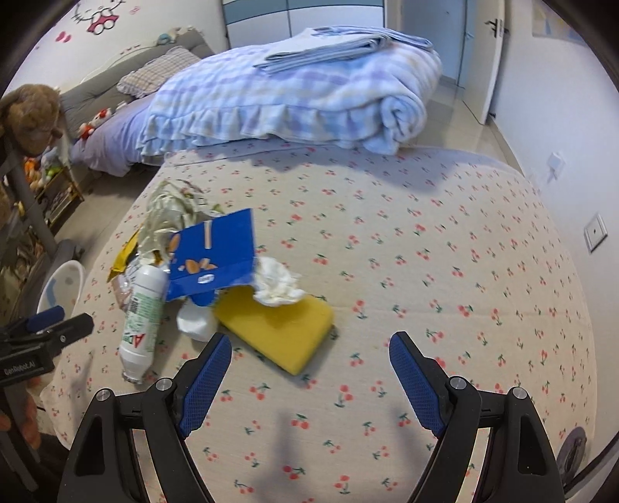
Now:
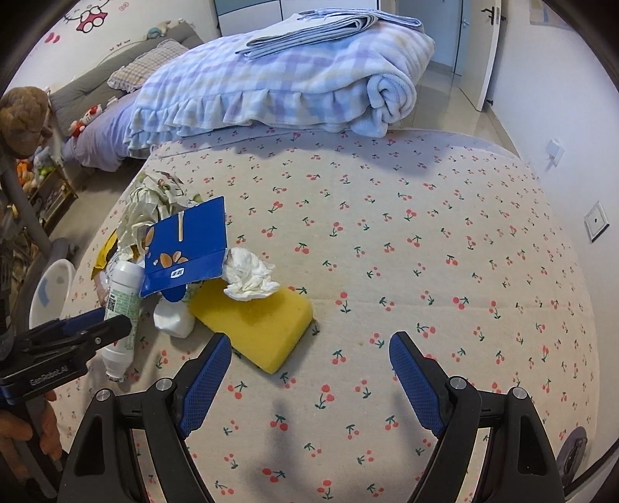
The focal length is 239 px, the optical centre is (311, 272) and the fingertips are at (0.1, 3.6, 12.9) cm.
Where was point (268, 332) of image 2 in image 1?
[292, 336]
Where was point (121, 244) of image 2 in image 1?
[142, 249]
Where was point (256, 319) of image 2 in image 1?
[281, 324]
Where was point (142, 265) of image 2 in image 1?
[166, 270]
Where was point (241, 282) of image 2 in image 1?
[270, 289]
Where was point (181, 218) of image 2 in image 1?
[208, 226]
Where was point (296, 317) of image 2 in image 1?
[320, 322]
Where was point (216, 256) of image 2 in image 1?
[246, 264]
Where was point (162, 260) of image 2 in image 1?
[188, 266]
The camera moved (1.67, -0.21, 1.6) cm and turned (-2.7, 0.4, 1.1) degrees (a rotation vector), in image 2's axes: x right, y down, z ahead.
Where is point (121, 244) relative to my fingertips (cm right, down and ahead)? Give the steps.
In image 1: (142, 249)
Lens distortion: too large to triangulate
Depth by eye ≈ 19.9 cm
Right of the camera ≈ -20.8 cm
Down from the camera ≈ -3.1 cm
Offset = (right, down, depth) − fingertips = (-20.8, -3.1, 19.9) − (0.1, 3.6, 12.9) = (-20.9, -6.7, 7.0) cm
Between the fingers? no
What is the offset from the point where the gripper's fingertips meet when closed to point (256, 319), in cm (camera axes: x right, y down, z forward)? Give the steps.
In image 1: (281, 324)
Lens distortion: too large to triangulate
Depth by eye ≈ 16.6 cm
Right of the camera ≈ -3.9 cm
Down from the camera ≈ 3.4 cm
Offset = (right, down, depth) − fingertips = (-3.9, 3.4, 16.6) − (0.1, 3.6, 12.9) = (-4.0, -0.2, 3.7) cm
Between the fingers? no
